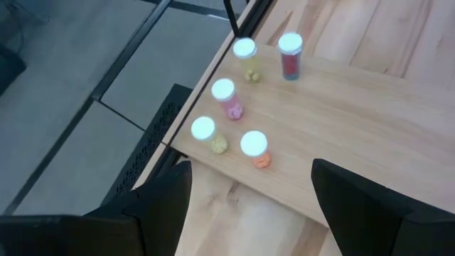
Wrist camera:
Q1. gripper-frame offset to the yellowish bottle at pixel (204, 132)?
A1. 37 mm to the left, 29 mm down, 128 mm forward

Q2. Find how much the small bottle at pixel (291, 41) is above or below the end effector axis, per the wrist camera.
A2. 61 mm up

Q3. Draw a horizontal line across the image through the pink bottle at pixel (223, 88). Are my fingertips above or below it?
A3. below

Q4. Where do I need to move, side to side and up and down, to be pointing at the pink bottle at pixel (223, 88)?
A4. 18 mm to the left, 12 mm up

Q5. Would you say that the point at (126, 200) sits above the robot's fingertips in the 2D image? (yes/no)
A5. no

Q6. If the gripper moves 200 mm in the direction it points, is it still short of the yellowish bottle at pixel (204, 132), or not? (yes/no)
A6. no

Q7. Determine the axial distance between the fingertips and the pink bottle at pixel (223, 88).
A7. 159 mm

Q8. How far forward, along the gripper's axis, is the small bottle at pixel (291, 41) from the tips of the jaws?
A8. 180 mm

